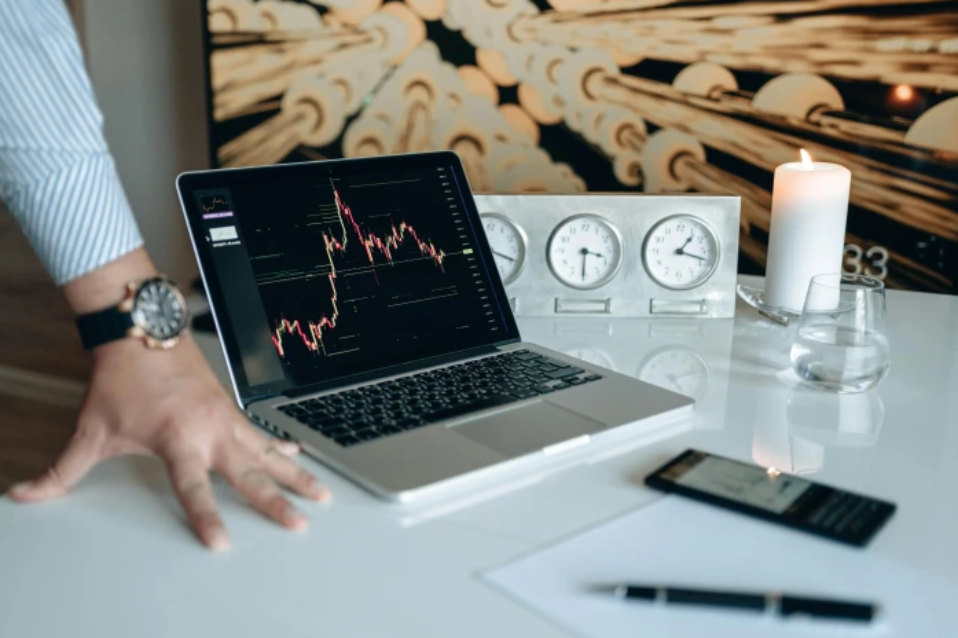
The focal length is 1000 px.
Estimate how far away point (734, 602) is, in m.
0.616
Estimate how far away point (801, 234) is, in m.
1.203
